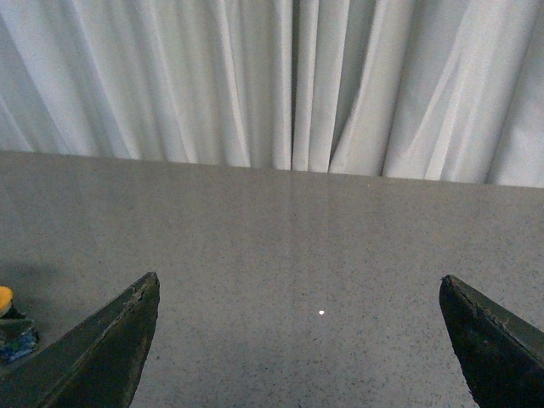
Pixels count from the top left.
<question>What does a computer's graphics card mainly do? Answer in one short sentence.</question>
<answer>It produces the images that are shown on the screen.</answer>
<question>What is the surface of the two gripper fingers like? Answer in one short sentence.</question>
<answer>The gripper fingers have a ridged, textured surface.</answer>
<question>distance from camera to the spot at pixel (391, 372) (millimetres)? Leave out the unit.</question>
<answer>318</answer>
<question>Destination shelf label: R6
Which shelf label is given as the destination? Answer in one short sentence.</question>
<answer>The destination shelf label is R6.</answer>
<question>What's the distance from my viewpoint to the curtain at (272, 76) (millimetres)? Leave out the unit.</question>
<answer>596</answer>
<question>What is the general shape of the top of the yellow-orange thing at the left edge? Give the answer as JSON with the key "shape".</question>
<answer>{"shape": "rounded"}</answer>
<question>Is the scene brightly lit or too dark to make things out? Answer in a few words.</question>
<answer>Lit well enough to see.</answer>
